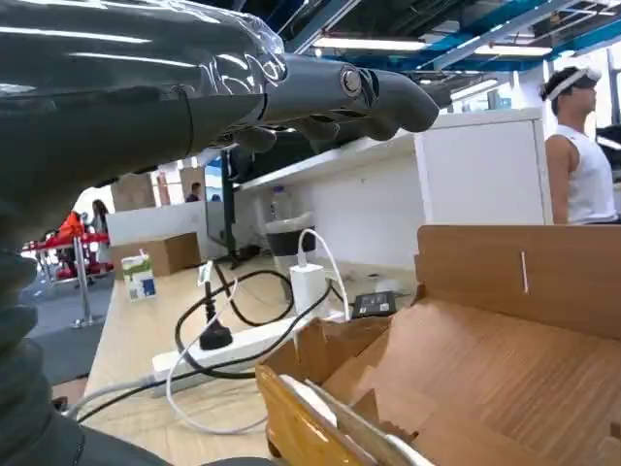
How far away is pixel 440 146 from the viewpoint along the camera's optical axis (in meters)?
0.480

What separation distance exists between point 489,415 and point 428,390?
0.043 meters

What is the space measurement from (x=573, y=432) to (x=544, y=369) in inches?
1.73

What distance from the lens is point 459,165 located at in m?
0.494

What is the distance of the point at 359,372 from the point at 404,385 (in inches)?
1.69

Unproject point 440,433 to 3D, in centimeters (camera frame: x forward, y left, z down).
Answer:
(22.0, -7.0, 10.8)

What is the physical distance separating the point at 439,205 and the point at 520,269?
0.240 meters

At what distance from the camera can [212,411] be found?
388 millimetres

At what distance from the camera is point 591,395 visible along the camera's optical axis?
0.640ft

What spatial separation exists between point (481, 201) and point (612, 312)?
1.029 ft

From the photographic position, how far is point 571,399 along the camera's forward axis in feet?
0.653

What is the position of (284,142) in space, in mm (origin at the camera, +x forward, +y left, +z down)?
(1065, 64, -231)

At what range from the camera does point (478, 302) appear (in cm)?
30.0

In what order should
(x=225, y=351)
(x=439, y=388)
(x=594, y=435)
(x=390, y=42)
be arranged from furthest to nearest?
1. (x=390, y=42)
2. (x=225, y=351)
3. (x=439, y=388)
4. (x=594, y=435)

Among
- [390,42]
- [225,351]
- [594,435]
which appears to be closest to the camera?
[594,435]

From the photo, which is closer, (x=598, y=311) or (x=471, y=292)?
(x=598, y=311)

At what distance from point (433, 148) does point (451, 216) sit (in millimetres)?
88

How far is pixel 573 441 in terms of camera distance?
18.0 centimetres

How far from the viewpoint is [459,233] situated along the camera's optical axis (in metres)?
0.303

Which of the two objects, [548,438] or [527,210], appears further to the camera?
[527,210]

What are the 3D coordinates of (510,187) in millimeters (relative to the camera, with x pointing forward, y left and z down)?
(526, -258, -58)

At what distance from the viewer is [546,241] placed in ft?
0.794

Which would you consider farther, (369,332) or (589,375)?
(369,332)
